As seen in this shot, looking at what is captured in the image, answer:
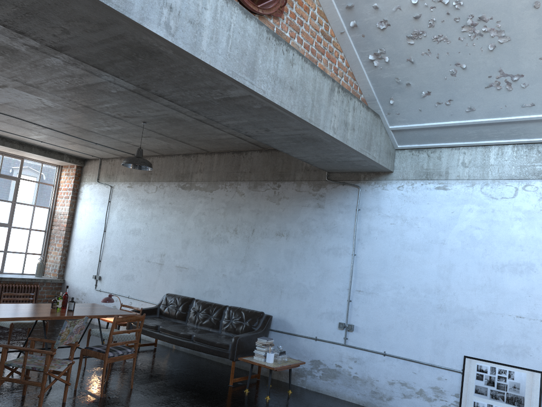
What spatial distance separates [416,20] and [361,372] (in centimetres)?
478

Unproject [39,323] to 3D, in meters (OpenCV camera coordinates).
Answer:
(-3.55, 1.84, 7.21)

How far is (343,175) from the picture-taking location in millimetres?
7544

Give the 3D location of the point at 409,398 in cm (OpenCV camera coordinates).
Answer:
(188, 264, 638)

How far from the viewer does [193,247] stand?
30.3ft

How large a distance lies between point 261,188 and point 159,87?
413 cm

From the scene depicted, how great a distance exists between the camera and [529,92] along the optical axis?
17.8 ft

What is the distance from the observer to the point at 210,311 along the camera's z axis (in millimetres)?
8226

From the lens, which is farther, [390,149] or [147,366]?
[147,366]

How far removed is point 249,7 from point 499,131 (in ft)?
12.2

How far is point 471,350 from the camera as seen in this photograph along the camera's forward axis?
6031mm

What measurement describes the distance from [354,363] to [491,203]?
2.98m

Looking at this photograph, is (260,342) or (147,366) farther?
(147,366)

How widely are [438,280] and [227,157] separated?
15.0ft

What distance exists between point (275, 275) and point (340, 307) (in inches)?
52.1

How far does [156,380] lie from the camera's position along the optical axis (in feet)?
22.3

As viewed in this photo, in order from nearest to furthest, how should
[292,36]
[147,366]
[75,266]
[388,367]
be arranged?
[292,36]
[388,367]
[147,366]
[75,266]

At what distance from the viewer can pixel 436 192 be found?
21.8ft

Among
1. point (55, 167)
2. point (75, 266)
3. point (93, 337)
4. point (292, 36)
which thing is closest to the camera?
point (292, 36)

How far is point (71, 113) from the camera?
7683mm

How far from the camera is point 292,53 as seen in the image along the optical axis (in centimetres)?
482

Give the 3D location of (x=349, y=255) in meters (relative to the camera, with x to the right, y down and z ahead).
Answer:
(1.21, 0.81, 7.25)

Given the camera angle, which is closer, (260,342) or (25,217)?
(260,342)
